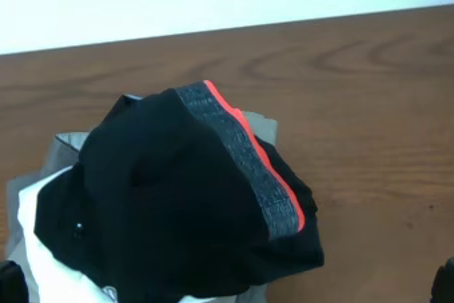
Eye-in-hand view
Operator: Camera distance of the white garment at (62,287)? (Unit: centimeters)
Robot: approximately 40.2cm
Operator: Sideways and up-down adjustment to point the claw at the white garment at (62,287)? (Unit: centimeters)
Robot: left by 15.7cm / down by 23.8cm
